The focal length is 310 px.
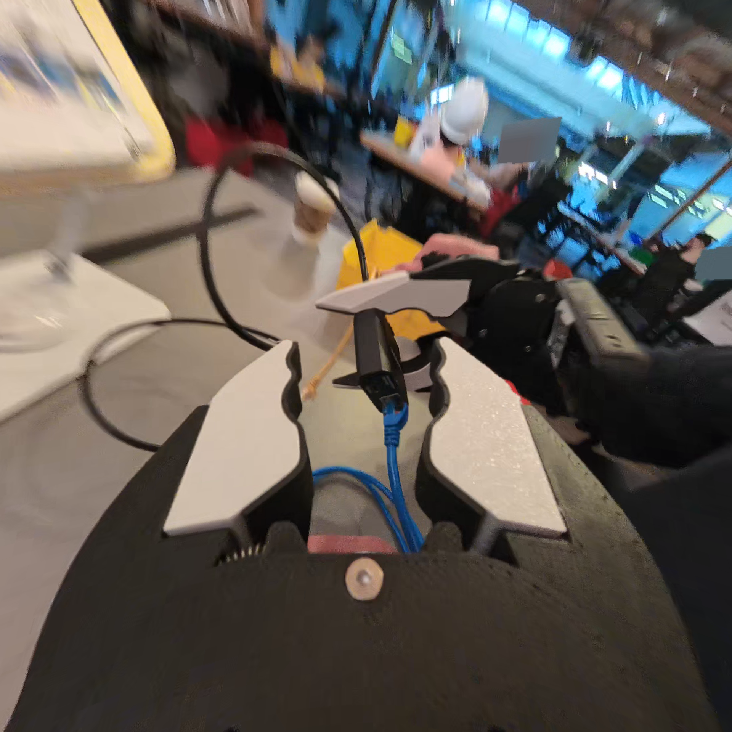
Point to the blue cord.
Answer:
(396,475)

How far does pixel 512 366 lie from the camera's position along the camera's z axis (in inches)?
9.35

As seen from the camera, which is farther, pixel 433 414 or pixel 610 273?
pixel 610 273

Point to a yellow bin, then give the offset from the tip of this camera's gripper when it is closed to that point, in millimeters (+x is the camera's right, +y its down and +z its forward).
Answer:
[380, 253], offset (31, -234, 525)

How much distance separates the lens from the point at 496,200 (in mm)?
2234

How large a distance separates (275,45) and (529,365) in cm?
325.9

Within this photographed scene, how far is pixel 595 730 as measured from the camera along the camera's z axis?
36mm

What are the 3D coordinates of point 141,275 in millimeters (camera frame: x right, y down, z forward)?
(-309, -124, 422)

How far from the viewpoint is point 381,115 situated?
4.526 meters

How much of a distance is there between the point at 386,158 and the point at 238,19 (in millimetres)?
1857

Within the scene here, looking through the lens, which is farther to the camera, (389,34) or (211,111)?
(389,34)

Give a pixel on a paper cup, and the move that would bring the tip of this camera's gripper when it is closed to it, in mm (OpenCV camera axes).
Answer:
(313,210), offset (-106, -302, 473)

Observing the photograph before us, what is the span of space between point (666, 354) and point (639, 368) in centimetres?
29.1

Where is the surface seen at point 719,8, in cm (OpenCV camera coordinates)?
(285.8, -288.6, 248.0)

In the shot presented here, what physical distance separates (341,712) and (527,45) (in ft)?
24.394

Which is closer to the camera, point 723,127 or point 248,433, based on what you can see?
point 248,433

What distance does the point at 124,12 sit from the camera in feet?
5.310

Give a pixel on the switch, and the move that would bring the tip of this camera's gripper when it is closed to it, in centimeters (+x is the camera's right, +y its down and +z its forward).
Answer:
(376, 364), offset (0.6, 1.0, 3.1)

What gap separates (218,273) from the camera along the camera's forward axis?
0.489m

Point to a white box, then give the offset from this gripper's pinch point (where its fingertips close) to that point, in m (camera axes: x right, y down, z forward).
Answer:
(59, 99), offset (-0.242, -0.200, 0.099)

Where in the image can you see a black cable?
[206,237]

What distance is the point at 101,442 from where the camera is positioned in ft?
0.883

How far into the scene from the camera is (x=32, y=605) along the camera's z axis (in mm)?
194
